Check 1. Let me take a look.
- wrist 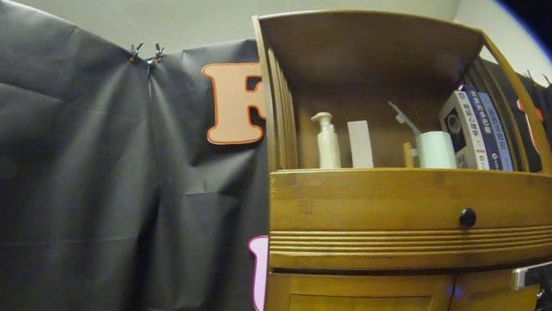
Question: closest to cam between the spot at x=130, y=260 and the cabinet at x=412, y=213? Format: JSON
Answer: {"value": "cabinet at x=412, y=213"}

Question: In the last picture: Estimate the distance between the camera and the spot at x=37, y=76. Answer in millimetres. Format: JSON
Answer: {"value_mm": 422}

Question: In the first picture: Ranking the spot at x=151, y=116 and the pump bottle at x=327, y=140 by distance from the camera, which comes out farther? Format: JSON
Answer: {"value": "spot at x=151, y=116"}

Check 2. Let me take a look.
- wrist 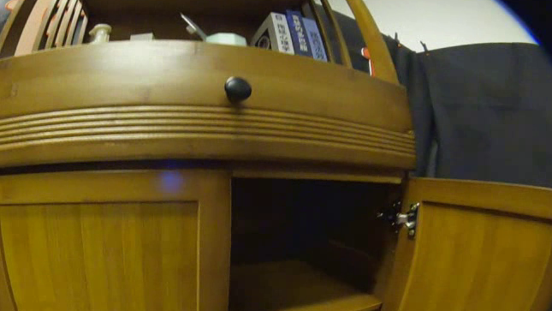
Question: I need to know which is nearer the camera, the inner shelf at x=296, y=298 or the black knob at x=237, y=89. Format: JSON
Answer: {"value": "black knob"}

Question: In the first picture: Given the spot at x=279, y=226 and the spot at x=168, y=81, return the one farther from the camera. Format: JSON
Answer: {"value": "spot at x=168, y=81"}

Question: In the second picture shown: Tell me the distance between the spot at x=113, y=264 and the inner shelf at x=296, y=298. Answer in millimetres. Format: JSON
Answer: {"value_mm": 264}

